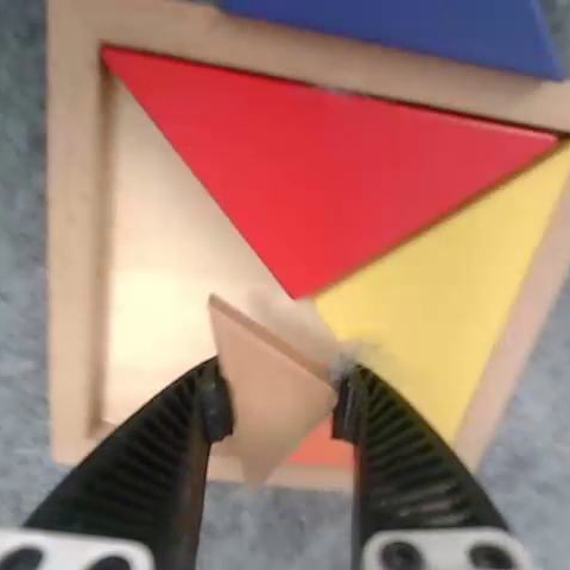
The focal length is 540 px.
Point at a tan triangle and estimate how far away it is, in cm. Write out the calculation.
Pixel: (282, 392)
Edges: (230, 391), (327, 376)
Apparent size = √((327 - 230)² + (391 - 376)²) = 98 px
True size ≈ 2.2 cm
Distance from the camera = focal length · true size / apparent size = 540 · 2.2 / 98 = 12.1 cm
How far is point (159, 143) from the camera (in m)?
0.130
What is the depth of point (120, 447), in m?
0.094
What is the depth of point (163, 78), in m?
0.115
